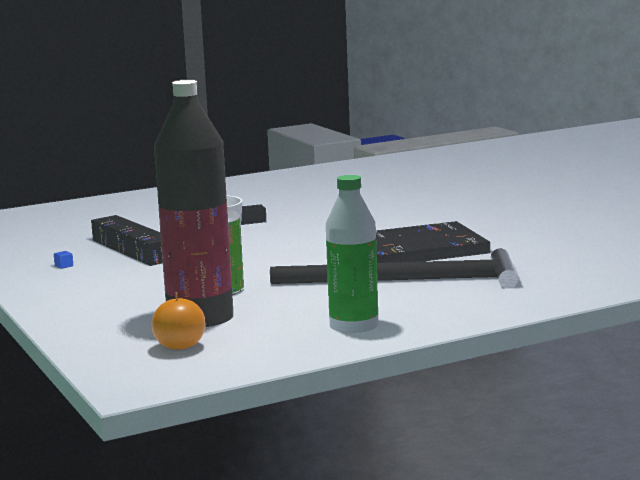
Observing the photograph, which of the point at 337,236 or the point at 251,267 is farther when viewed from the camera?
the point at 251,267

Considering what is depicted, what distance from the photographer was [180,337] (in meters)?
1.59

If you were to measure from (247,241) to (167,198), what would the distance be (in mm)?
443

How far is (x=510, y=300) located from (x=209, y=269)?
40.3 cm

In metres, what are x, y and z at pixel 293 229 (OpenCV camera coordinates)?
(-0.043, -0.017, 2.153)

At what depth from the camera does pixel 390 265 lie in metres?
1.85

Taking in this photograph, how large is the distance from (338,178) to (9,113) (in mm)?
2992

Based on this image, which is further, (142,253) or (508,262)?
(142,253)

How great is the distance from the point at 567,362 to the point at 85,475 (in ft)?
4.18

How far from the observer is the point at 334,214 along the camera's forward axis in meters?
1.63

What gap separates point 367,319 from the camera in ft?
5.42

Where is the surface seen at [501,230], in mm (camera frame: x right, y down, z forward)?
(289, -15, 2094)

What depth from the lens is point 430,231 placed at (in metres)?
2.04

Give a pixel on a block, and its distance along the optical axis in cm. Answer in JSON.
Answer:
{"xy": [253, 214], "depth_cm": 219.5}

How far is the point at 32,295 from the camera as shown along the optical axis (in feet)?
6.10

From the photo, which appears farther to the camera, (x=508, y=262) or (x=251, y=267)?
(x=251, y=267)

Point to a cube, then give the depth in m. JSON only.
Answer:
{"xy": [63, 259], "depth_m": 1.981}

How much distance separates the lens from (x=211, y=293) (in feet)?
5.54

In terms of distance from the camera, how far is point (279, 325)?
66.55 inches
